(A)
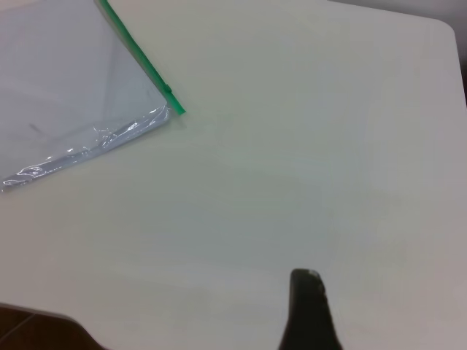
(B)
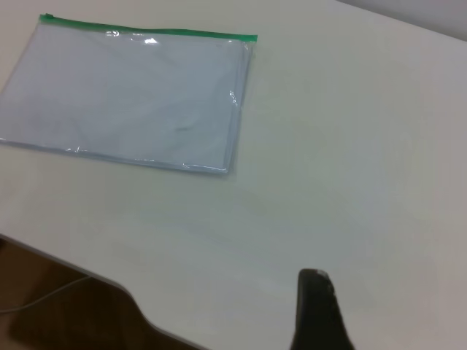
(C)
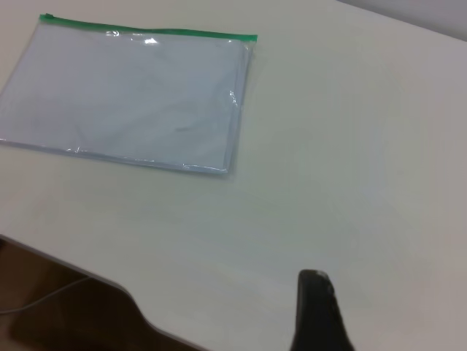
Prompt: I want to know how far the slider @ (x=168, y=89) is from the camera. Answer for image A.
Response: approximately 23.5 inches

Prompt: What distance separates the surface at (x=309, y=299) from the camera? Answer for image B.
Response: approximately 4.2 inches

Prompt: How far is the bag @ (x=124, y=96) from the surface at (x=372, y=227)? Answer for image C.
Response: approximately 14.0 inches

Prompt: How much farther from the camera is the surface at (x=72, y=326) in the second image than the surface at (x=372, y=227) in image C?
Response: 27.8 inches

